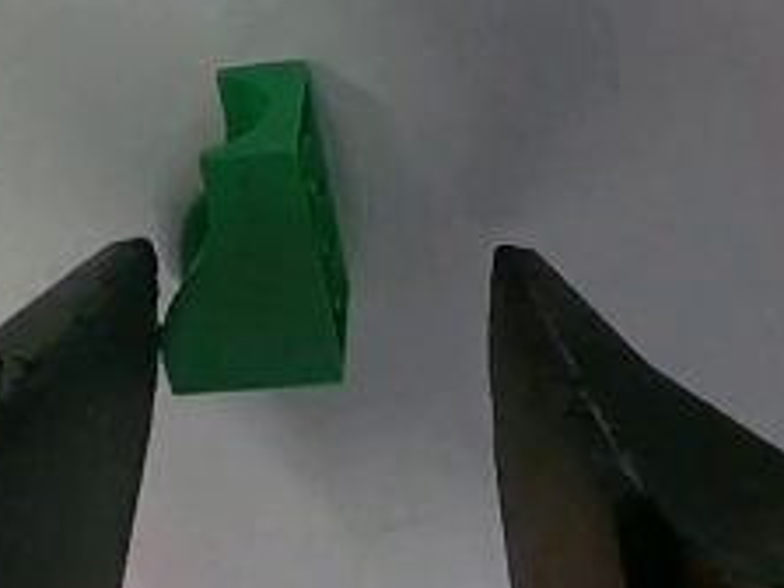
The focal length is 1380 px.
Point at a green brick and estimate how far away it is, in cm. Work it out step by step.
Pixel: (260, 236)
Edges: (255, 64), (255, 390)
Span in the image = 390 - 64 = 326 px
Physical span ≈ 3.4 cm
Distance from the camera = focal length * physical span / span in the image = 1380 * 3.4 / 326 = 14.4 cm
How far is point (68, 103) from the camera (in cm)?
14.6
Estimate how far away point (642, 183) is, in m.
0.15
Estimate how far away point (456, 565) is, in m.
0.19
